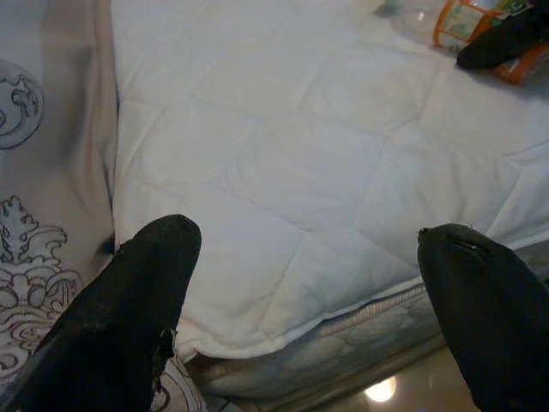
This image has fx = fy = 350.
Question: distance camera the surface at (427, 267)
In mm, please.
Answer: 94 millimeters

Question: Say how far the surface at (290, 103) is from the surface at (123, 215). In mm, please.
Answer: 187 millimeters

Question: How far is the surface at (290, 103) from where the picture was taken, in mm?
Answer: 331 millimeters

Question: For my depth test, please say which of the surface at (476, 378) and the surface at (146, 67) is the farther object.
Answer: The surface at (146, 67)

Question: Which is the far one, the surface at (455, 293) or the surface at (123, 215)?
Answer: The surface at (123, 215)

